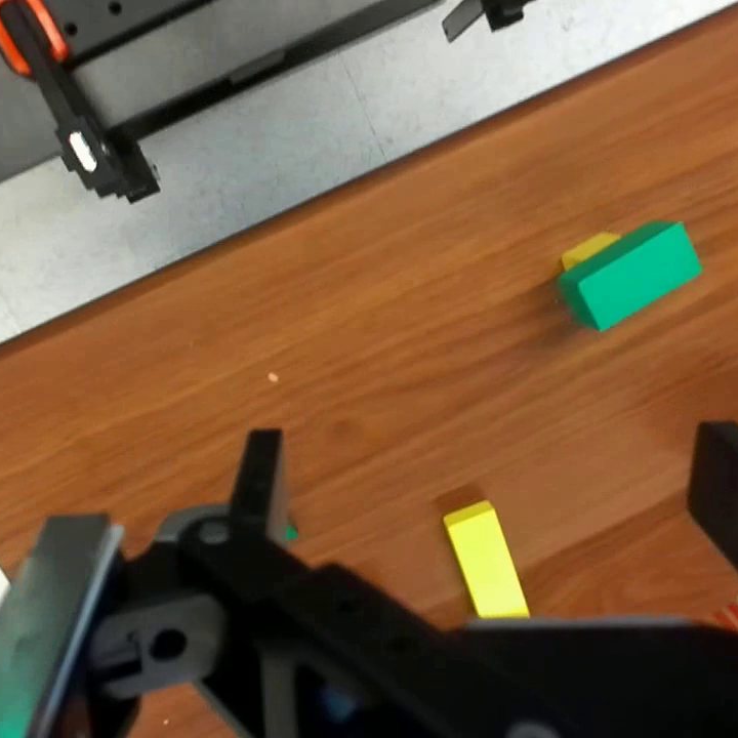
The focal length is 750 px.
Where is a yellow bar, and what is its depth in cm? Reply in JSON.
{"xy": [470, 524], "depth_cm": 44.2}
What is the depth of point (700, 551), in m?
0.486
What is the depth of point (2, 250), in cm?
109.3
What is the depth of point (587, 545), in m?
0.475
